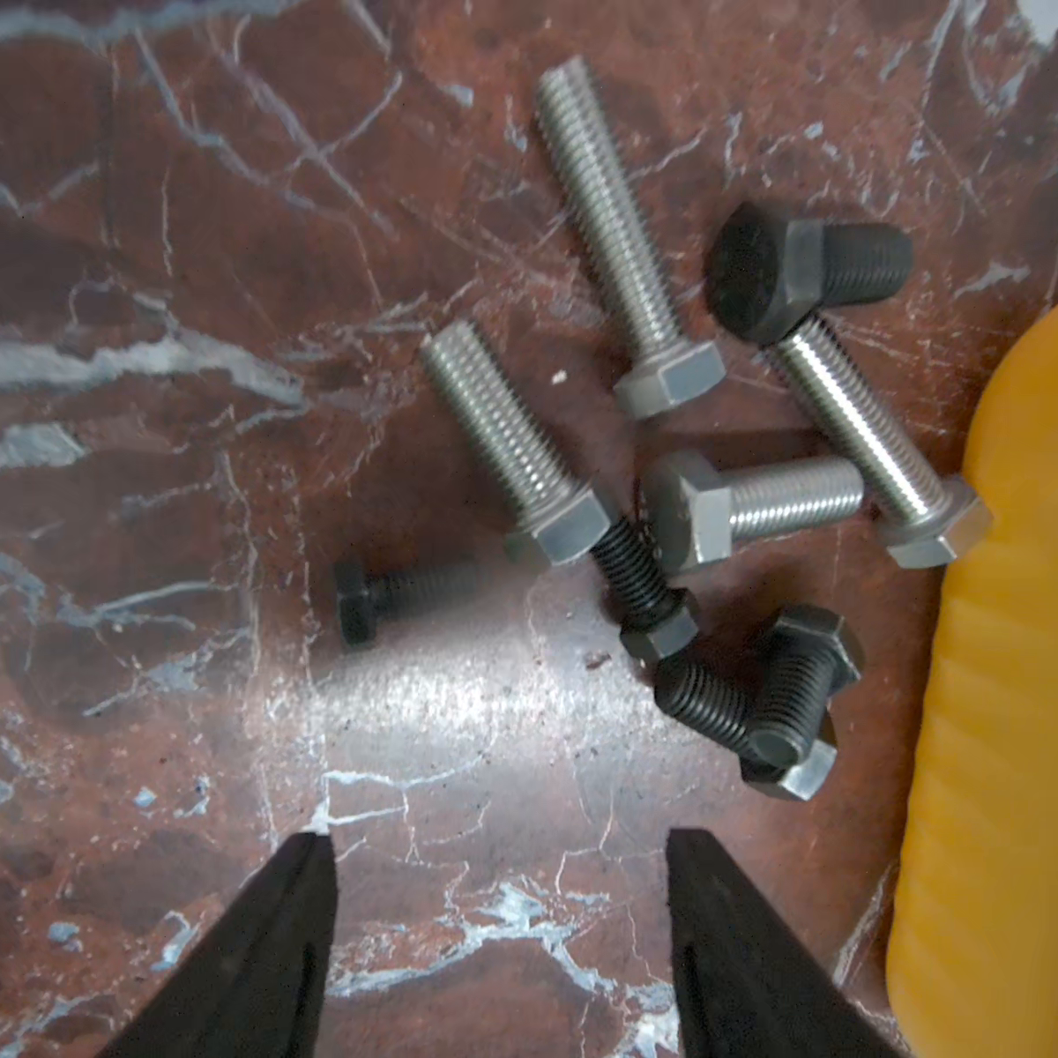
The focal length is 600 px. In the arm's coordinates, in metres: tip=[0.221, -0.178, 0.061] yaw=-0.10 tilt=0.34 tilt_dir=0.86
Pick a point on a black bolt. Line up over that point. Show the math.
Black bolt: pixel (787, 266)
Going straight down, the gripper lands at: (457, 702)
Gap right in the image ≈ 0.062 m
Gap up in the image ≈ 0.092 m
Image right, in the arm's axes = (cos(yaw), sin(yaw)) = (cos(-0.10), sin(-0.10)) = (0.995, -0.100)
Image up, in the arm's axes = (-sin(yaw), cos(yaw)) = (0.100, 0.995)
Move = gap right · image right + gap up · image up = 0.062 · (0.995, -0.100) + 0.092 · (0.100, 0.995) = (0.071, 0.085) m
New position = tip + move = (0.221, -0.178) + (0.071, 0.085) = (0.292, -0.093) m
Distance to move = √(0.071² + 0.085²) = 0.111 m
Lined up before the move (within 0.02 m)? 0.111 ≥ 0.02, so no
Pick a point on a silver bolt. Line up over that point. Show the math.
Silver bolt: pixel (564, 512)
Going straight down, the gripper lands at: (457, 702)
Gap right in the image ≈ 0.019 m
Gap up in the image ≈ 0.048 m
Image right, in the arm's axes = (cos(yaw), sin(yaw)) = (cos(-0.10), sin(-0.10)) = (0.995, -0.100)
Image up, in the arm's axes = (-sin(yaw), cos(yaw)) = (0.100, 0.995)
Move = gap right · image right + gap up · image up = 0.019 · (0.995, -0.100) + 0.048 · (0.100, 0.995) = (0.024, 0.046) m
New position = tip + move = (0.221, -0.178) + (0.024, 0.046) = (0.245, -0.132) m
Distance to move = √(0.024² + 0.046²) = 0.052 m
Lined up before the move (within 0.02 m)? 0.052 ≥ 0.02, so no
